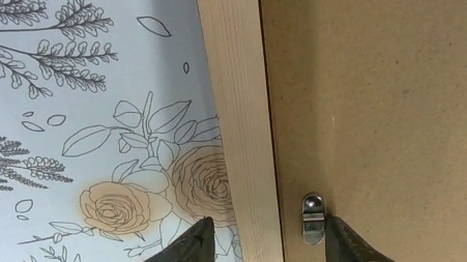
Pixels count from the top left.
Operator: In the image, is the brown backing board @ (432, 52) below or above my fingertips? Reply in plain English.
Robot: The brown backing board @ (432, 52) appears above the fingertips in the image.
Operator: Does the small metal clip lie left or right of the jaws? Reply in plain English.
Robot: Right!
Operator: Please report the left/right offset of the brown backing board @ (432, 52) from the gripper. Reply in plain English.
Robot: From here, 5.0 cm right.
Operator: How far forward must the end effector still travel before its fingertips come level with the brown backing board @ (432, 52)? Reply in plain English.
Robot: About 2.6 cm.
